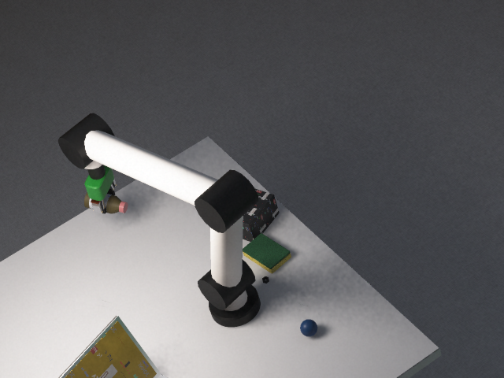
- what is distance of the ball @ (309, 327) to the camera
Use feet.
- The depth is 10.0 ft.
- I'm wondering how far the ball @ (309, 327) is from the sponge @ (266, 253). Use feet.
- About 1.0 ft.
- Need the farther of the surface at (145, 377) and the surface at (479, 194) from the camera.
- The surface at (479, 194) sits farther back.
- Could you figure out which of the surface at (344, 131) and the sponge @ (266, 253) is farther away?
- The surface at (344, 131), it's more distant.
- What's the depth to the surface at (224, 316)? Use feet.
- 10.3 ft from the camera.
- How far away from the viewer does the surface at (144, 372) sit? Use feet.
- It's about 10.0 ft away.
